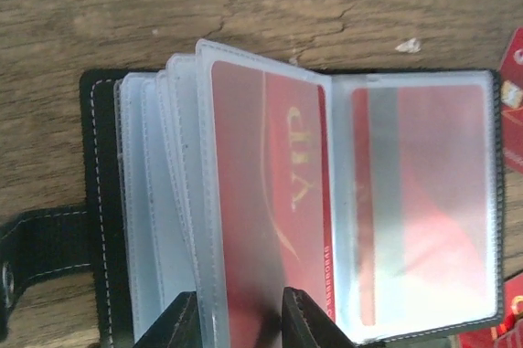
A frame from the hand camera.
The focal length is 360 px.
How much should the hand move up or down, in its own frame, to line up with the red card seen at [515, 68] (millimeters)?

up 52

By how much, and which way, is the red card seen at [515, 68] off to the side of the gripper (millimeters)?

right 114

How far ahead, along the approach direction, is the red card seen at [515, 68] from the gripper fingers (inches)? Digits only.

3.3

